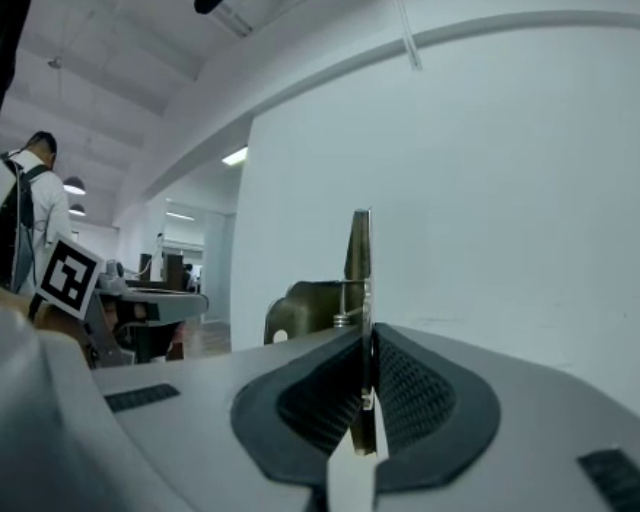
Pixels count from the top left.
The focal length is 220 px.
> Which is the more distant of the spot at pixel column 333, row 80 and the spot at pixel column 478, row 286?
The spot at pixel column 333, row 80.
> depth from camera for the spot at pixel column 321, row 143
About 35.0 inches.
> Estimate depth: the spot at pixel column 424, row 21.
About 21.5 inches.
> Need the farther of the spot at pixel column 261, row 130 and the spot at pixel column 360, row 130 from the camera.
The spot at pixel column 261, row 130.
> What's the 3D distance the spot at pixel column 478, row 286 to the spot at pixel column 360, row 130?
About 27.9 inches.
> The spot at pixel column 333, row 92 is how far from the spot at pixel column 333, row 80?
About 3.5 inches.
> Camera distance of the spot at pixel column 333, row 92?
About 34.8 inches.
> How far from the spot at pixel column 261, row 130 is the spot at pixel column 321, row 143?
About 20.9 inches.
